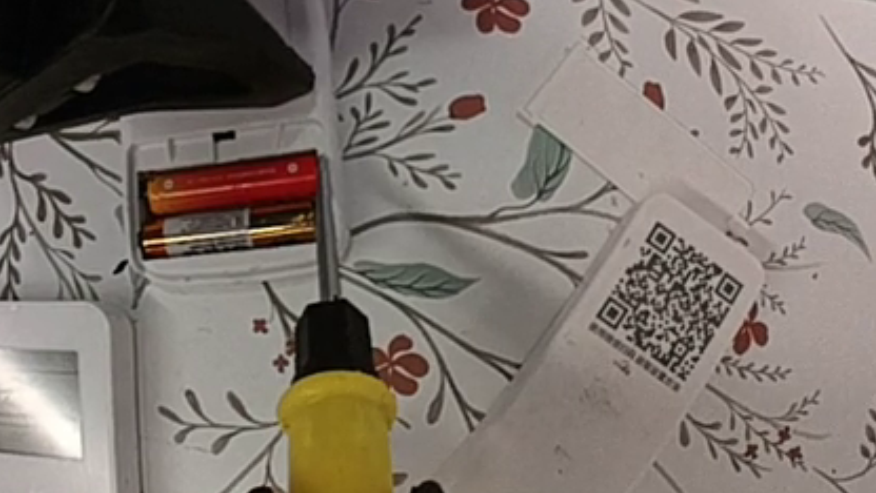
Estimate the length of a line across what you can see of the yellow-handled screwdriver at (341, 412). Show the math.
Real size: about 1.7 cm
Edges: (281, 418), (395, 408)
Size in pixels = sqrt((395 - 281)^2 + (418 - 408)^2) = 114 px
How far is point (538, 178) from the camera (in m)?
0.173
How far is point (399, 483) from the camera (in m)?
0.158
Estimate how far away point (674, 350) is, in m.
0.137
